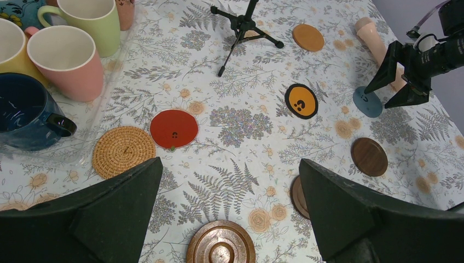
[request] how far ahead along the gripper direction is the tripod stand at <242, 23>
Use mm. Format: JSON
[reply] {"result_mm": 412}
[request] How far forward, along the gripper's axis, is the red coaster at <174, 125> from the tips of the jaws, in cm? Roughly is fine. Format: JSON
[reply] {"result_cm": 21}
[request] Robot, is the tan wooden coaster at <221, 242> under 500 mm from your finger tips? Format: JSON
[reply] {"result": true}
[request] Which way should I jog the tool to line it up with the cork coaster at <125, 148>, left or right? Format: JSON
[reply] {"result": "left"}
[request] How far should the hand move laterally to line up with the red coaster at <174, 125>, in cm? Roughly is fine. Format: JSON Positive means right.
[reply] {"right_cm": -11}
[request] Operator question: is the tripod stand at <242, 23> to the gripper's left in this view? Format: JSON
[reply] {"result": false}
